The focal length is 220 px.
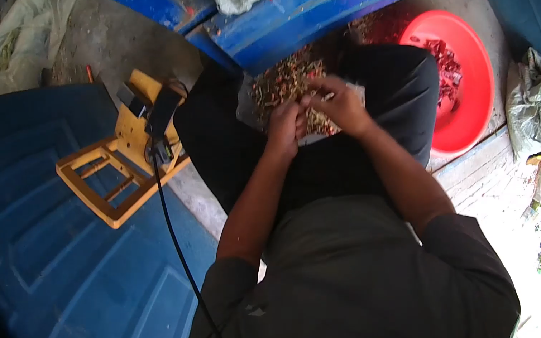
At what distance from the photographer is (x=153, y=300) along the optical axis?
1.837 feet

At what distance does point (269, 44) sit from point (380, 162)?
34.9 centimetres

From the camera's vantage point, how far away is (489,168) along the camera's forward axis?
3.086 feet

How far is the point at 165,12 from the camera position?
0.742ft

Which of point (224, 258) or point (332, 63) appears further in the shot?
point (332, 63)

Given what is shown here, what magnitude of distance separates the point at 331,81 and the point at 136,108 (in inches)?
21.49

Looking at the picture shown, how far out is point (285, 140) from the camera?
0.405m

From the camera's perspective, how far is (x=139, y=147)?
25.66 inches

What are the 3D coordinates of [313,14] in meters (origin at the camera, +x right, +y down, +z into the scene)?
(0.087, -0.344, 0.394)

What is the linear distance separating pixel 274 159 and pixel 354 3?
1.482 ft

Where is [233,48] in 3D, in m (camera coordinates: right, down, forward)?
(-0.078, -0.232, 0.379)

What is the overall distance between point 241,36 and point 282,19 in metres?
0.093

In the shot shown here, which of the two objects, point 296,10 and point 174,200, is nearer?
point 296,10

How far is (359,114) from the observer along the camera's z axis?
0.356m

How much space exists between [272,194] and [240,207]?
67mm

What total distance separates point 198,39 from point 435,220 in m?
0.521

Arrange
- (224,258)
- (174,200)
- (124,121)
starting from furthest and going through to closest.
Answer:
(174,200) > (124,121) > (224,258)

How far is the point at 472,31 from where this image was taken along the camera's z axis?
1.641 feet

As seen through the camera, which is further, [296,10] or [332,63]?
[332,63]

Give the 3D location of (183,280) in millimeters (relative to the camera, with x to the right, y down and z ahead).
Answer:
(-330, 409, 689)

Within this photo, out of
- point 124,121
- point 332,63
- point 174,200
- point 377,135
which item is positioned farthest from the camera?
point 174,200

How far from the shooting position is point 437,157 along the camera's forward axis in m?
0.933

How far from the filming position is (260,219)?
0.407m
